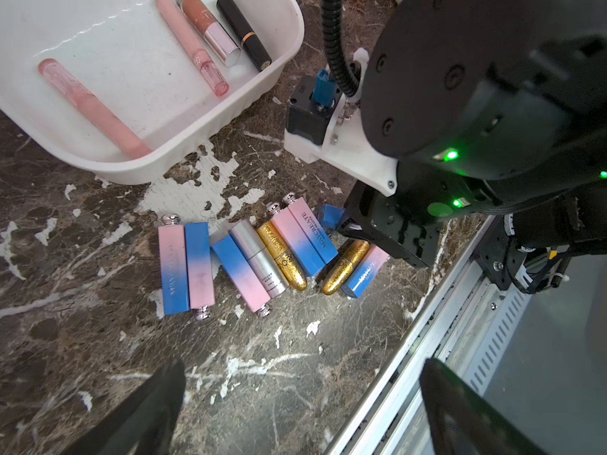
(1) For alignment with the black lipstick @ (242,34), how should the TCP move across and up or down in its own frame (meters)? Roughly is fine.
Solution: 0.07 m to the left / 0.14 m up
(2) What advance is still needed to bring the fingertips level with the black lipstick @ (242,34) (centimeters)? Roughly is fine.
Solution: 27 cm
